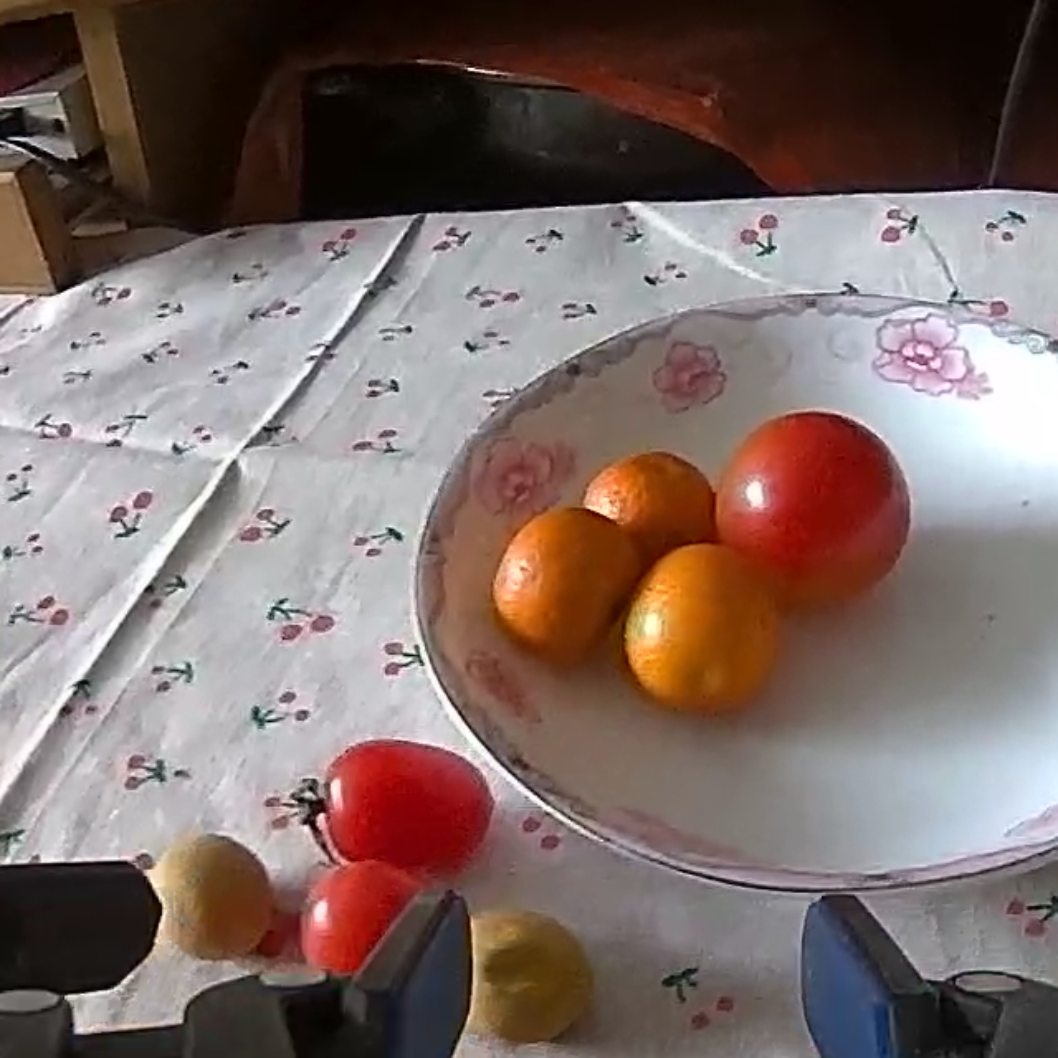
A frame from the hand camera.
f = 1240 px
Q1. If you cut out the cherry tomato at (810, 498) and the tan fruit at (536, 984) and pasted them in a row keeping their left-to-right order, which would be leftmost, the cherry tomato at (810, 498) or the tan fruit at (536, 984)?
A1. The tan fruit

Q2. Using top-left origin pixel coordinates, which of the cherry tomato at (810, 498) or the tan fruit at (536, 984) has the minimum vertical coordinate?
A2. The cherry tomato

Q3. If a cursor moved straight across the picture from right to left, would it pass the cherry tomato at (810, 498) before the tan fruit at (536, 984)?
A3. Yes

